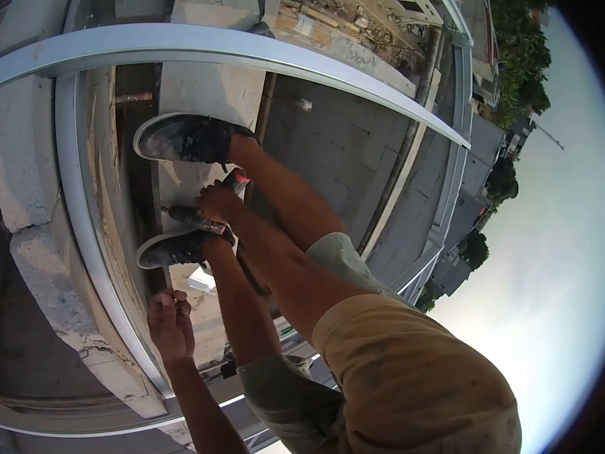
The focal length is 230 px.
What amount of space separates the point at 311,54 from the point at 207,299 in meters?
0.909

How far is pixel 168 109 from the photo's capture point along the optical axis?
0.385m

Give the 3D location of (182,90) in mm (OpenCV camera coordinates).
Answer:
(-246, -293, 381)

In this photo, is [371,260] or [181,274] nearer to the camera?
[181,274]

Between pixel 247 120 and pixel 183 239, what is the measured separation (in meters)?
0.355

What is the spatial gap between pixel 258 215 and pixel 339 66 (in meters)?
0.297

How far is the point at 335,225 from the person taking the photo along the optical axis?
0.403 meters

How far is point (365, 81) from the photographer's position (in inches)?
13.82

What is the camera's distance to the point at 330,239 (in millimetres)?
366

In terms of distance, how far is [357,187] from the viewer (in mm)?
2104

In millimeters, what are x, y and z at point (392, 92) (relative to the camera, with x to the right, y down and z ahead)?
(206, -287, 418)

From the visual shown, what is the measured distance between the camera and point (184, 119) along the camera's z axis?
1.275ft

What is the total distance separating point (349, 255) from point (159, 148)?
1.329ft

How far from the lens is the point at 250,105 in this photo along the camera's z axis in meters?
0.510

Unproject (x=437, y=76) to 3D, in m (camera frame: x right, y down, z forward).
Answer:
(0.838, -0.859, 0.988)

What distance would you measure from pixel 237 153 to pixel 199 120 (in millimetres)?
109

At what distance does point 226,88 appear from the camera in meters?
0.437

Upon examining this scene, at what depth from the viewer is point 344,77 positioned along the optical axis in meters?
0.323

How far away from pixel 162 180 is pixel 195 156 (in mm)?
131
